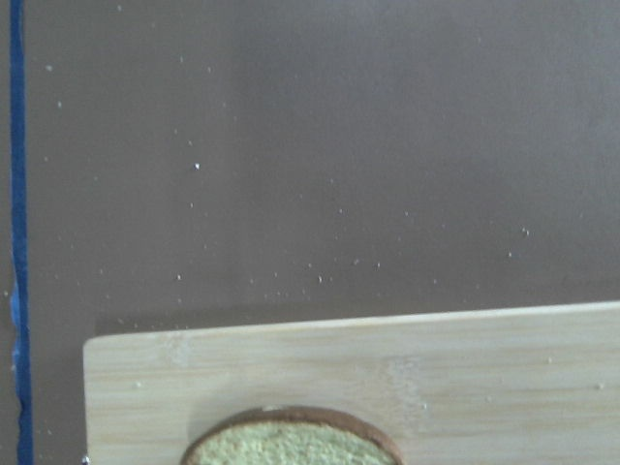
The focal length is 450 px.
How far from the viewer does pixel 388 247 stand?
0.23 meters

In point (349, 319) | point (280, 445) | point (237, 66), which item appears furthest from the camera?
point (237, 66)

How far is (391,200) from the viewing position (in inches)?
9.28

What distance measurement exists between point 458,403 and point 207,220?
0.16 meters

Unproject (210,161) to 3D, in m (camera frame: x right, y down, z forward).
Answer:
(-0.056, -0.039, 0.249)

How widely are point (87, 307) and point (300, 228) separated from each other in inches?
5.10

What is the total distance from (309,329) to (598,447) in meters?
0.14

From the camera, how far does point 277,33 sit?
24.8 centimetres

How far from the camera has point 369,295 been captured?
0.768 feet

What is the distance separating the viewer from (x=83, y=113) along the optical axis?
0.26 m

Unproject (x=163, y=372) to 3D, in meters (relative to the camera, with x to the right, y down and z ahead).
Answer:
(-0.074, 0.071, 0.225)

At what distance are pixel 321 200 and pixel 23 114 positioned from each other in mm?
185

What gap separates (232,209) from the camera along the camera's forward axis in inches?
9.70

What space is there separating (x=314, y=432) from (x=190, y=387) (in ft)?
0.22

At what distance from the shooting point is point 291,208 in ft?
0.80

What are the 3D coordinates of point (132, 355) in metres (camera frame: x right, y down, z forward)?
(-0.091, 0.063, 0.229)

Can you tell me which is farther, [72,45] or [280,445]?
[72,45]

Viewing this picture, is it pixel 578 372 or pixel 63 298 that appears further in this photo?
pixel 63 298

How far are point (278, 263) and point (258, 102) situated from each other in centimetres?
8.9

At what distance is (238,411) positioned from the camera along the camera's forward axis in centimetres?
21.8

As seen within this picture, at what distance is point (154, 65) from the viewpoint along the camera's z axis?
10.09 inches

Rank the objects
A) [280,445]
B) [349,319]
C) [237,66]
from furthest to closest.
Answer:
1. [237,66]
2. [349,319]
3. [280,445]

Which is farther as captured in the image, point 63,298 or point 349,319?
point 63,298
